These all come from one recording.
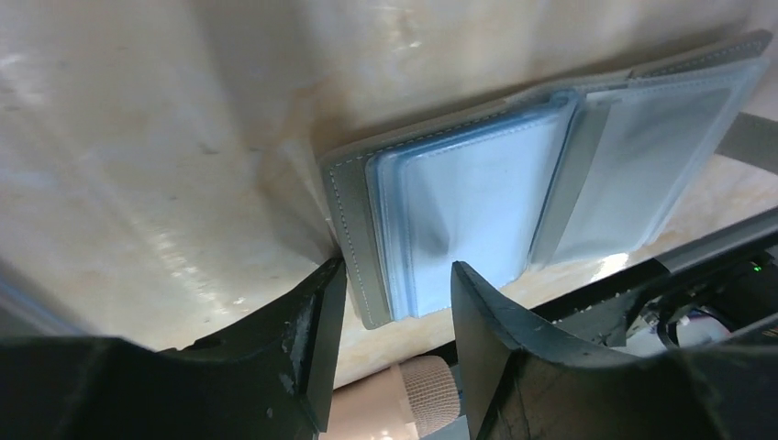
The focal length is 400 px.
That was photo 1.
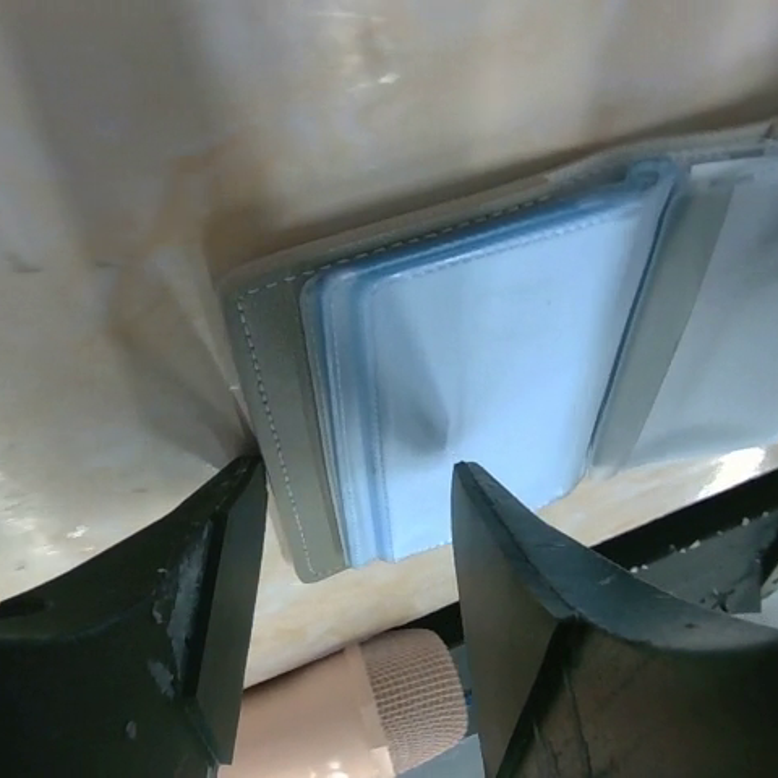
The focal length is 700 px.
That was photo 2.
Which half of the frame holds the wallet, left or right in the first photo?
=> Right.
